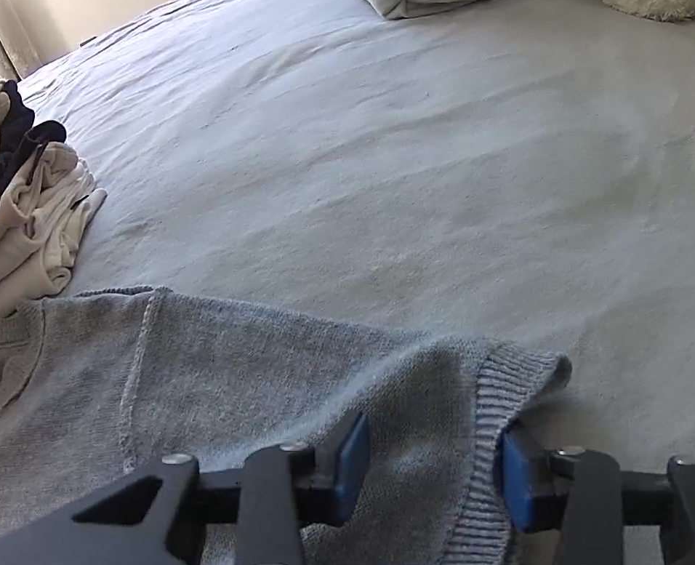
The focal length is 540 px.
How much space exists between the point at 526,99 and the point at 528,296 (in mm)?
160

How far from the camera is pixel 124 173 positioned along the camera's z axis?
41.5 cm

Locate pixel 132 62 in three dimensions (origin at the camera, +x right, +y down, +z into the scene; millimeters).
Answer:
(-343, -336, 746)

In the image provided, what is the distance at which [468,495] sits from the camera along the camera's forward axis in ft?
0.421

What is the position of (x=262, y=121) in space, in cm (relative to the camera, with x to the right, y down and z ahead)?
(-6.5, -11.9, 39.0)

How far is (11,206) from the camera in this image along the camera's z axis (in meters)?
0.282

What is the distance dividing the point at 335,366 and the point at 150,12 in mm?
1258

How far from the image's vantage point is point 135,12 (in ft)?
6.630

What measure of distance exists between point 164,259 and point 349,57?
248 millimetres

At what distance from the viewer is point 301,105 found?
389mm

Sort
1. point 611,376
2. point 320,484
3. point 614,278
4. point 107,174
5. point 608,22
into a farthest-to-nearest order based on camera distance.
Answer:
point 107,174
point 608,22
point 614,278
point 611,376
point 320,484

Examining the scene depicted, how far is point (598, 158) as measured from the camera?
9.64 inches

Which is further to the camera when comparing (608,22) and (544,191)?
(608,22)

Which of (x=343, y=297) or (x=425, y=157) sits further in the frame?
(x=425, y=157)

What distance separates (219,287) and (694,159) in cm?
24.4

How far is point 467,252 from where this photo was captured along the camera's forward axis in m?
0.226

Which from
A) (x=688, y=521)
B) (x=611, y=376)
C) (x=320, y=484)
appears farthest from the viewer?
(x=611, y=376)

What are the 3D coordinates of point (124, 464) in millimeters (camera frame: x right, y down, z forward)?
(-91, 71, 195)

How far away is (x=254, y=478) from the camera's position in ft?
0.292

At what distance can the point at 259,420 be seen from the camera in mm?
197

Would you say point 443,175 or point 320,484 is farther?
point 443,175

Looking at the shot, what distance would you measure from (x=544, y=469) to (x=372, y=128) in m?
0.271

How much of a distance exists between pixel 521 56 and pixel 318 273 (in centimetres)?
23.0
